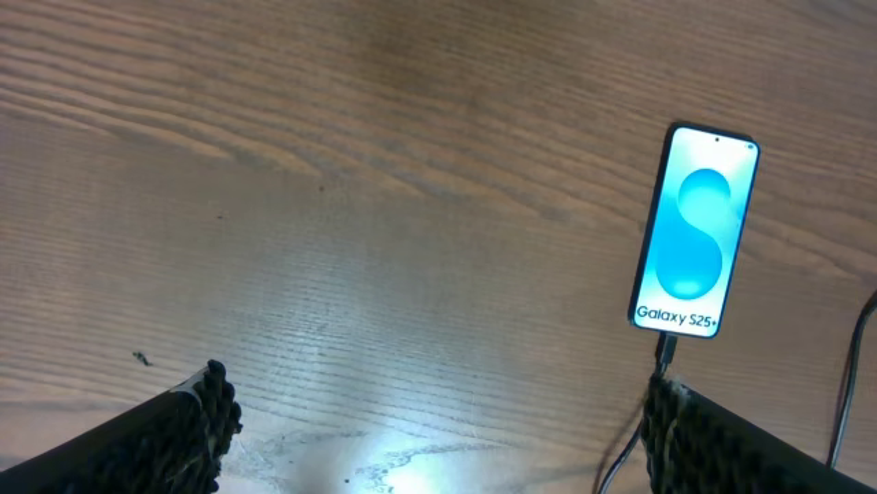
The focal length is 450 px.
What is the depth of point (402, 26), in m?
0.307
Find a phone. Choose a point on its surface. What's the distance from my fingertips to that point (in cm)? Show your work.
Where the fingertips would meet: at (437, 405), depth: about 9.5 cm
Phone: at (705, 183), depth: about 33.7 cm
Ahead = object depth - fingertip depth = 33.7 - 9.5 = 24.2 cm
Right of the fingertips: about 20.1 cm
Down from the fingertips: about -8.3 cm
Total distance = sqrt(ahead^2 + right^2 + down^2) = sqrt(24.2^2 + 20.1^2 + (-8.3)^2) = 32.5 cm
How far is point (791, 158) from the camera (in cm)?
35.3
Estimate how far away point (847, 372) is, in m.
0.379
